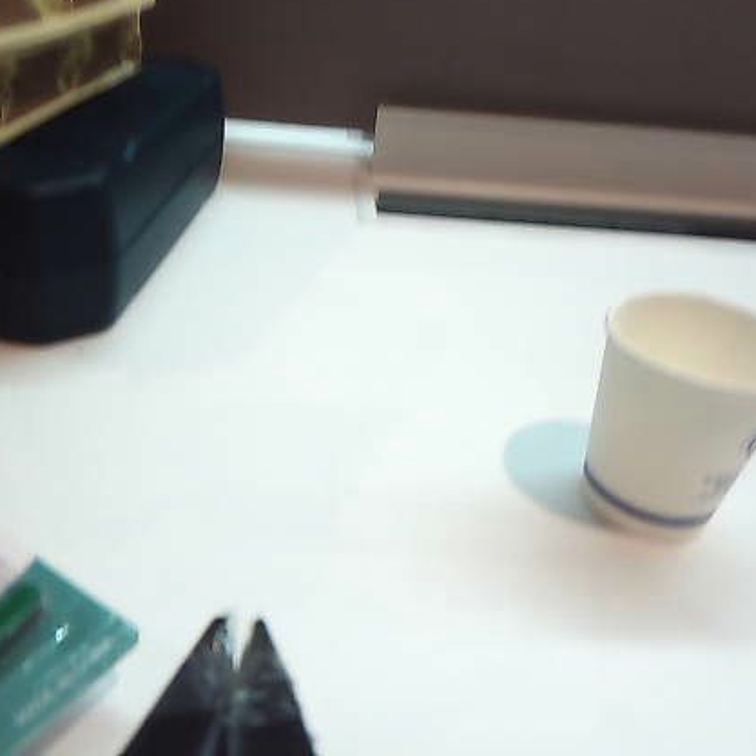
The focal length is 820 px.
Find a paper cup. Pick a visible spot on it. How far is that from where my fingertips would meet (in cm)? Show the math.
Where the fingertips would meet: at (235, 653), depth ≈ 9.5 cm
Paper cup: at (657, 434), depth ≈ 30.8 cm
Ahead = object depth − fingertip depth = 30.8 − 9.5 = 21.3 cm
Right of the fingertips ≈ 13.6 cm
Down from the fingertips ≈ 0.3 cm
Straight-line distance = √(ahead² + right² + down²) = √(21.3² + 13.6² + 0.3²) = 25.3 cm
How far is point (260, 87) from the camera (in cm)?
68.9
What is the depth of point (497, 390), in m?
0.422
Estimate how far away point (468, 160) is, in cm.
67.6
